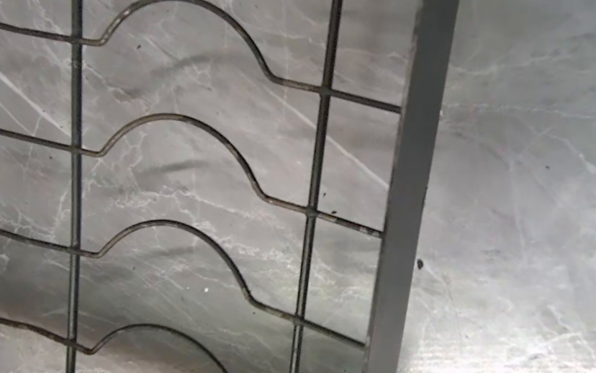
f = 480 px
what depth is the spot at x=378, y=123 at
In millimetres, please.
Depth: 166 mm.
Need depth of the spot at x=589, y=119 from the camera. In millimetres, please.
Around 137 mm.
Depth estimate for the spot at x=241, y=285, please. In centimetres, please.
It's 18.2 cm away.
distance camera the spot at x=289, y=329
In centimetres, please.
Around 19.5 cm.
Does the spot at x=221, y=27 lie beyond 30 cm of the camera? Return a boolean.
false
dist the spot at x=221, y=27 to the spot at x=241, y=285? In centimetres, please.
It comes to 8.7 cm.
